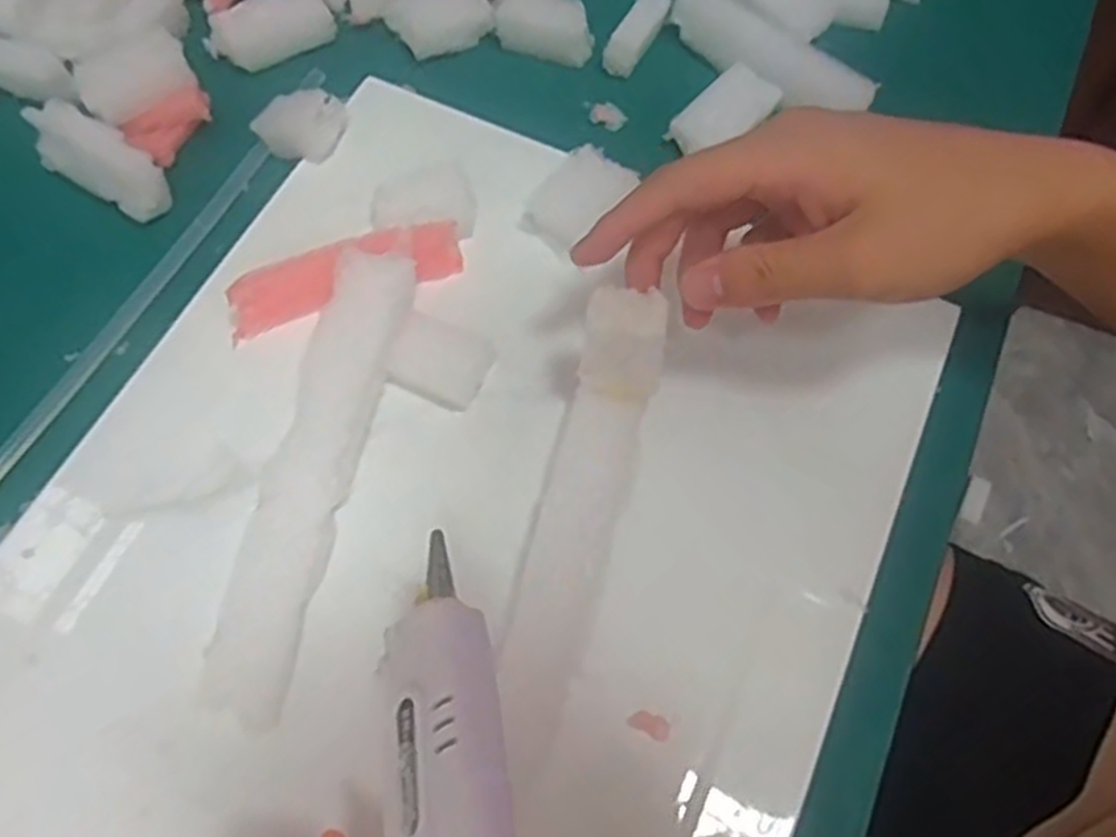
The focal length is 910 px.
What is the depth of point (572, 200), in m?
0.396
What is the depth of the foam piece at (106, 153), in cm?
41.0
